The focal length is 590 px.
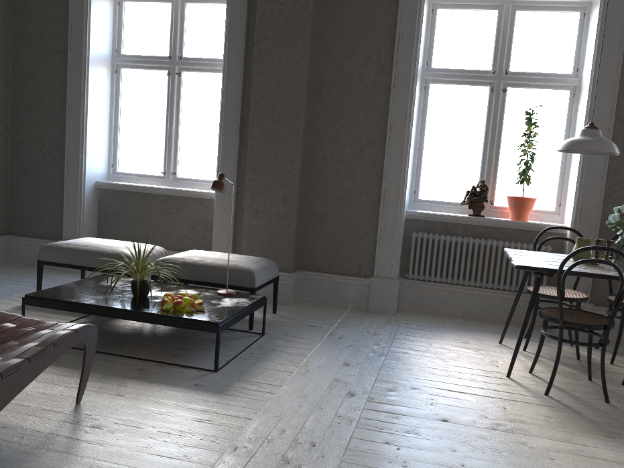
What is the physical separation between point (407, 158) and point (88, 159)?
308 centimetres

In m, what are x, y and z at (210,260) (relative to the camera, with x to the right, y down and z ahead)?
(-0.76, 0.20, 4.45)

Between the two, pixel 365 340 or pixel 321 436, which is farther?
pixel 365 340

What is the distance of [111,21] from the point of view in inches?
234

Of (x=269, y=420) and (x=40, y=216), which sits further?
(x=40, y=216)

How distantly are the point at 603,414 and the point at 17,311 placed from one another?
3.96 metres

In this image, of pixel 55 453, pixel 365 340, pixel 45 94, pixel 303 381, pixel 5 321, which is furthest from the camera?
pixel 45 94

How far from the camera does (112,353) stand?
3591 mm

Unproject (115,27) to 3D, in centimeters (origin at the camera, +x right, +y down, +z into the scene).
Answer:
(-195, -206, 598)

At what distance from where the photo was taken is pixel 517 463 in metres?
2.58

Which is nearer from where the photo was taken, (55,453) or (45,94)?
(55,453)

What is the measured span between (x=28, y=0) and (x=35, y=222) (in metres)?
2.13

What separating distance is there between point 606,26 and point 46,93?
501cm

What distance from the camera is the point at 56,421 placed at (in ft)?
8.77

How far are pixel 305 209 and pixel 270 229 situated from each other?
37cm

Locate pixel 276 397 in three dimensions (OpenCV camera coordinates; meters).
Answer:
(-0.19, 0.86, 3.13)

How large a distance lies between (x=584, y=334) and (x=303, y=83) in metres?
3.09

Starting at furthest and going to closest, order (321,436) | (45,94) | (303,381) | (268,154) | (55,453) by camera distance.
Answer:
(45,94) → (268,154) → (303,381) → (321,436) → (55,453)

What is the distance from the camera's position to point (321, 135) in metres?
5.19

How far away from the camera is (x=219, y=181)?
3942mm

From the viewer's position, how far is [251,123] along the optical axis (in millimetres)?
5133

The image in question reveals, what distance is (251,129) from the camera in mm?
5137

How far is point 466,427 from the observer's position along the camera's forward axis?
2.92m
